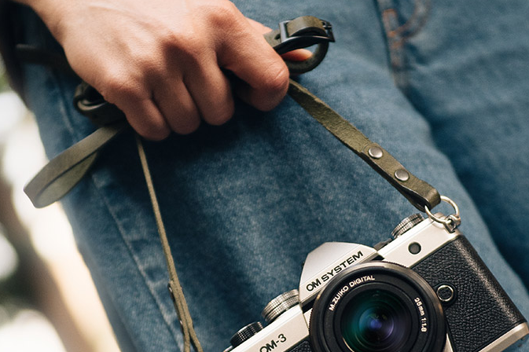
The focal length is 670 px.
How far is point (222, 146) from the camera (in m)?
0.319
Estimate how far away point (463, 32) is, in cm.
38.1
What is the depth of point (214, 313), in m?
0.325
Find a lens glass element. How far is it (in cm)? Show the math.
Position in the image: (376, 324)
Edges: (343, 338), (409, 311)
Apparent size = sqrt((409 - 343)^2 + (338 - 311)^2) = 71 px
True size ≈ 3.1 cm
Distance = focal length * true size / apparent size = 670 * 3.1 / 71 = 29.3 cm
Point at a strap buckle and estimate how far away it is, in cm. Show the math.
Position in the image: (302, 41)
Edges: (269, 43), (333, 38)
Apparent size = sqrt((333 - 269)^2 + (43 - 38)^2) = 64 px
True size ≈ 2.9 cm
Distance = focal length * true size / apparent size = 670 * 2.9 / 64 = 30.4 cm
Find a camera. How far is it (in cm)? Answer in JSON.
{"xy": [361, 347], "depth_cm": 29.9}
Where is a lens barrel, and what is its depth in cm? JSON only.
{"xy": [377, 330], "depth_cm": 30.4}
